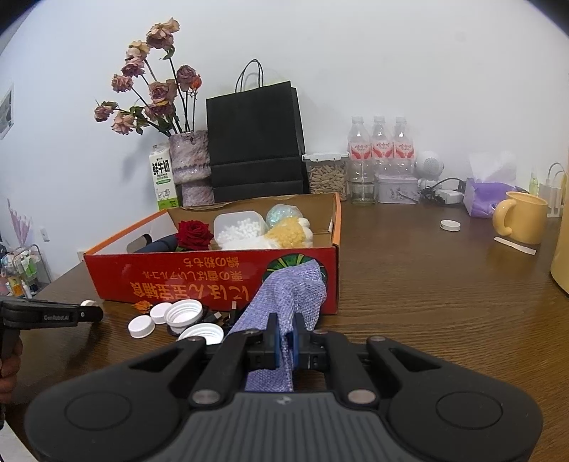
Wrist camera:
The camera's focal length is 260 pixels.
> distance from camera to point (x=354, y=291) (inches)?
10.9
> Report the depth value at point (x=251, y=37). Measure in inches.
23.0
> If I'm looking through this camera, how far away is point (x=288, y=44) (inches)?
22.9
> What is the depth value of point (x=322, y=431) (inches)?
1.8
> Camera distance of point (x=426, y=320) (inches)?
8.5
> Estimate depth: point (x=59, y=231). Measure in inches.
42.9
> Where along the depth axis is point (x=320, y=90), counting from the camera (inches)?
24.9
